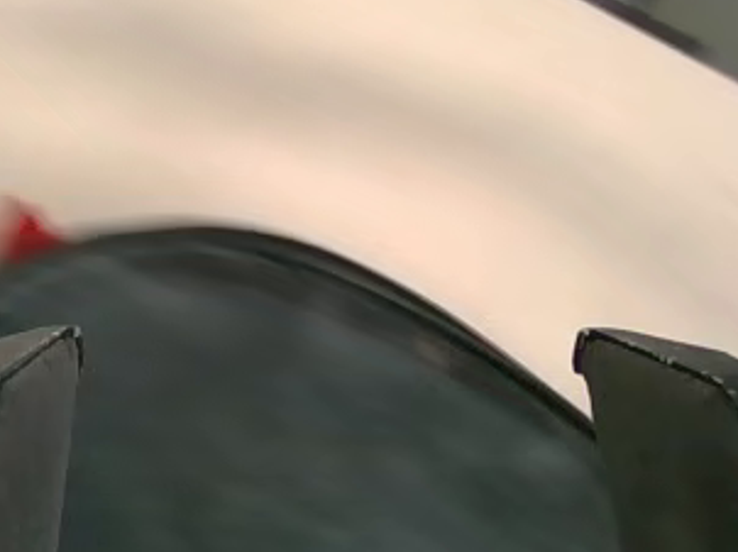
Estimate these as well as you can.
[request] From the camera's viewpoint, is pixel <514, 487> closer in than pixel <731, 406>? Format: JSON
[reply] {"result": false}
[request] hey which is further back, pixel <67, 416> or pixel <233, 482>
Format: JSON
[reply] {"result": "pixel <233, 482>"}
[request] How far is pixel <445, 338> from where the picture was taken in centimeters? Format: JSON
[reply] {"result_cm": 26.4}
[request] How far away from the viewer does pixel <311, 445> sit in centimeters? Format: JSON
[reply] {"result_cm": 20.6}
